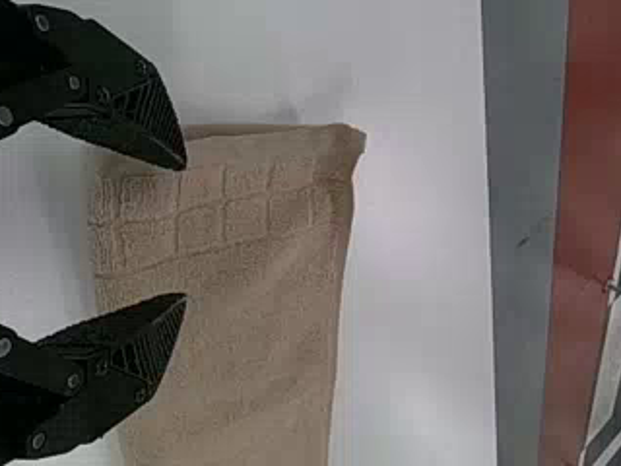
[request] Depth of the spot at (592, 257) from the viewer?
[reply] 260.8 cm.
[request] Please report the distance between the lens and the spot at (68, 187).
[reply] 21.7 cm.
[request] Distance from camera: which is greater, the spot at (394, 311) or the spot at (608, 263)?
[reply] The spot at (608, 263).
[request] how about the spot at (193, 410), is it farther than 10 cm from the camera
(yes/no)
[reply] Yes.
